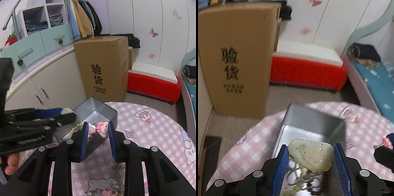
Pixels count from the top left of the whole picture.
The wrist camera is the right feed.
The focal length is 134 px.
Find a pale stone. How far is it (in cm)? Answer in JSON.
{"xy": [312, 155], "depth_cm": 11.8}
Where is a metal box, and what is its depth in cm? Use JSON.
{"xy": [312, 124], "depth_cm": 23.4}
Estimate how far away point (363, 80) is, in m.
1.085
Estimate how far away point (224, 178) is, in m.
0.161
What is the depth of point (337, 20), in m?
1.094
